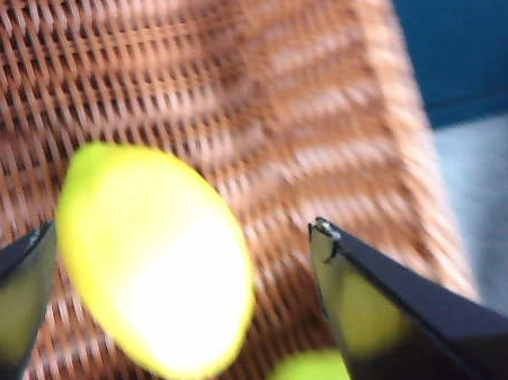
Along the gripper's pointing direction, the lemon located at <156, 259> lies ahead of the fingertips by 1.6 centimetres.
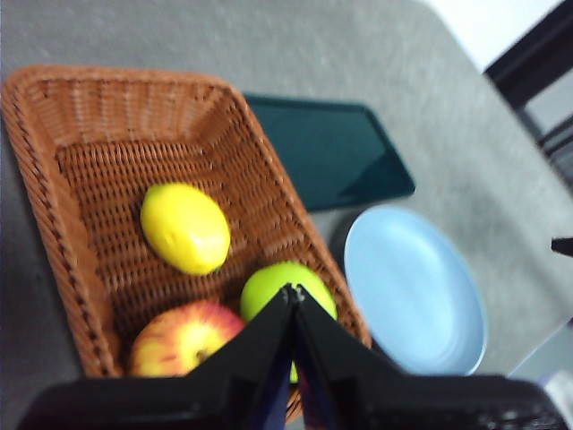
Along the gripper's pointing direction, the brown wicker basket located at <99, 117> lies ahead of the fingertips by 23.3 centimetres.
